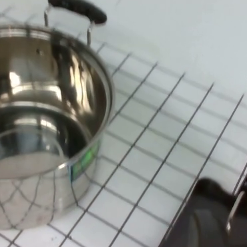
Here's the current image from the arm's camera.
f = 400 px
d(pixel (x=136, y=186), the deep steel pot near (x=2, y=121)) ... 0.20 meters
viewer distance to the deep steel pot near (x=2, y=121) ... 0.55 meters
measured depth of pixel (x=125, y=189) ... 0.52 meters
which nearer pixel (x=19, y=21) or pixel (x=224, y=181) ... pixel (x=224, y=181)
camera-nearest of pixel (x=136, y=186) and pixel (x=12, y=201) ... pixel (x=12, y=201)
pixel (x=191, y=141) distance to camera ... 0.59 meters
